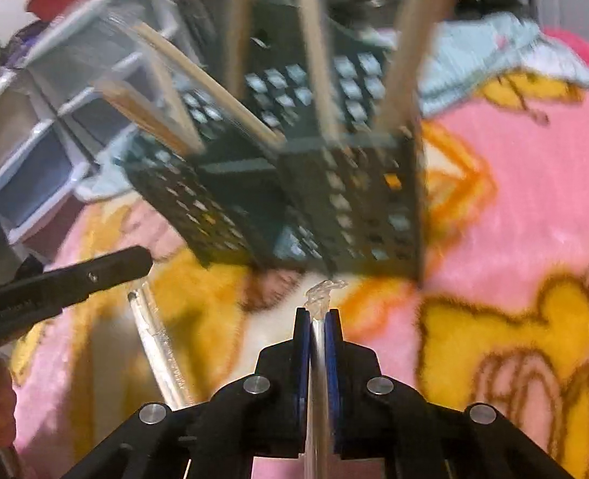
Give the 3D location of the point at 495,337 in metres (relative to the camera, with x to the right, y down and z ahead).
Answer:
(0.109, 0.054, 0.151)

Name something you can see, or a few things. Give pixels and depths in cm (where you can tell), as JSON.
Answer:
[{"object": "clear-wrapped utensil", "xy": [317, 424]}, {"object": "holder", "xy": [320, 201], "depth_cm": 16.1}]

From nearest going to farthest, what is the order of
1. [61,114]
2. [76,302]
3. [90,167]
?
[76,302], [61,114], [90,167]

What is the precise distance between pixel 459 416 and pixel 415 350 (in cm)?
10.5

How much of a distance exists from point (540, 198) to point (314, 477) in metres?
0.224

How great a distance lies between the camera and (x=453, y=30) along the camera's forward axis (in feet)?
1.295

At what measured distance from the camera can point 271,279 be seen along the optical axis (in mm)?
232

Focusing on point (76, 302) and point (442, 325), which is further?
point (442, 325)

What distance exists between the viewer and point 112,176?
437mm

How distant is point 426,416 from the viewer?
2.58 inches

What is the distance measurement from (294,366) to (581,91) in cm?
39.6

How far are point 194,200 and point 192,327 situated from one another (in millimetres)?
95

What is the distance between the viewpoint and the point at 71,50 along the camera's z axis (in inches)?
19.41

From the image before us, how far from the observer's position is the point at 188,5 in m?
0.511

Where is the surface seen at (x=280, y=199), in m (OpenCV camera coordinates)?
(-0.008, -0.022, 0.180)

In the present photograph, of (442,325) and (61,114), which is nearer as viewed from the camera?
(442,325)

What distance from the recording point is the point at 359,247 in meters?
0.185

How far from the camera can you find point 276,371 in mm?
88
